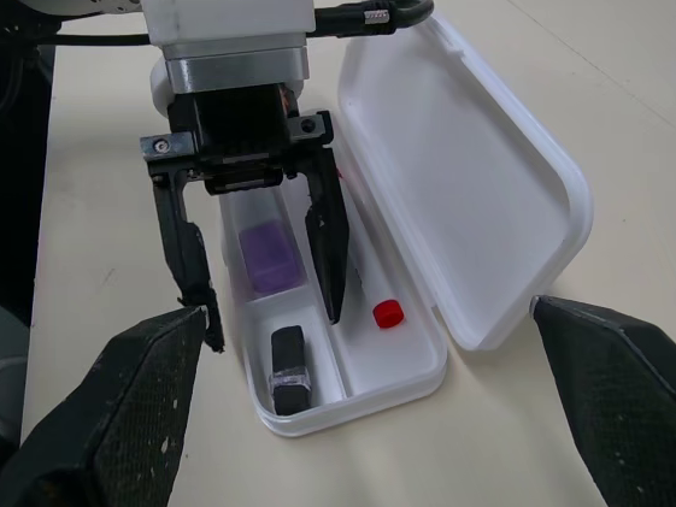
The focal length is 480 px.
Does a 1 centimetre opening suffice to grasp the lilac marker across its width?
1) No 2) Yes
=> 1)
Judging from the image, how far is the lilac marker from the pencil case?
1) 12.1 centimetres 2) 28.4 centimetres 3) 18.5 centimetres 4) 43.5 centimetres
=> 1)
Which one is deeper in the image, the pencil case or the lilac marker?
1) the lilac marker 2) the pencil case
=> 1)
